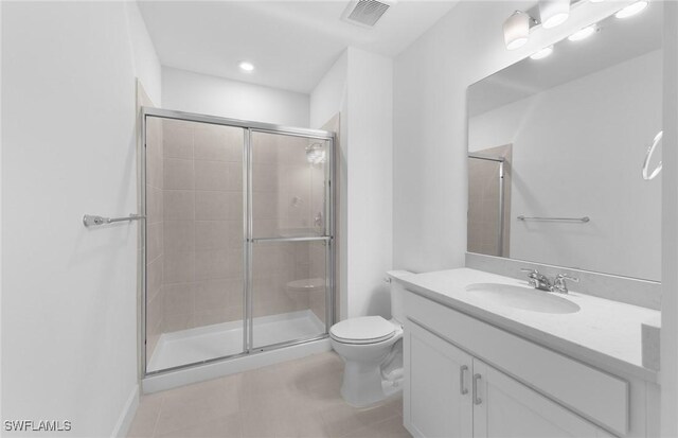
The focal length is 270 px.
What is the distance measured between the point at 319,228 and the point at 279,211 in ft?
1.30

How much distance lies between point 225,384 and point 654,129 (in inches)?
105

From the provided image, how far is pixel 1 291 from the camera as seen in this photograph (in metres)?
0.67

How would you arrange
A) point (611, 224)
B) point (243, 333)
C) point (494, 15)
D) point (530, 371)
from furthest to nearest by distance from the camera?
point (243, 333) > point (494, 15) > point (611, 224) > point (530, 371)

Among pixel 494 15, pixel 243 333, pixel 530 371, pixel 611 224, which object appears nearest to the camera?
pixel 530 371

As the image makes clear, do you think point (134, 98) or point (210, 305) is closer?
point (134, 98)

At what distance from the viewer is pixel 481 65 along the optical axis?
5.37 ft

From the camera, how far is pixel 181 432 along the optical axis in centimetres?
151

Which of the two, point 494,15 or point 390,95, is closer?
point 494,15

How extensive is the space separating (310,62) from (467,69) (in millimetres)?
1393

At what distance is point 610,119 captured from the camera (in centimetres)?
112

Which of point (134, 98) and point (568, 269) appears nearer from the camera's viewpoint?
point (568, 269)

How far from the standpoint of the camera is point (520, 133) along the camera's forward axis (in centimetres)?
146

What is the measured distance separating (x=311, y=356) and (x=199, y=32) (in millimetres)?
2713

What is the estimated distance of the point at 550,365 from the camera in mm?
804

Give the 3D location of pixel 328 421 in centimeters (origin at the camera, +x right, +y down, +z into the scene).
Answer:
(-6, 117, 159)

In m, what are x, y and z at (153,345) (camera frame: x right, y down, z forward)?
(-1.41, 0.96, 2.07)

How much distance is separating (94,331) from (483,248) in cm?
199

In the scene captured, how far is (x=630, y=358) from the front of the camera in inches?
25.4

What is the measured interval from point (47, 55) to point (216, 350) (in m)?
2.13

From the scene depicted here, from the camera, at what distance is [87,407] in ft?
3.52

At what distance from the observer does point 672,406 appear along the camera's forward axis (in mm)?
512

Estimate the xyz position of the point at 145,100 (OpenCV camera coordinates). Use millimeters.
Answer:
(-1399, -858, 1979)
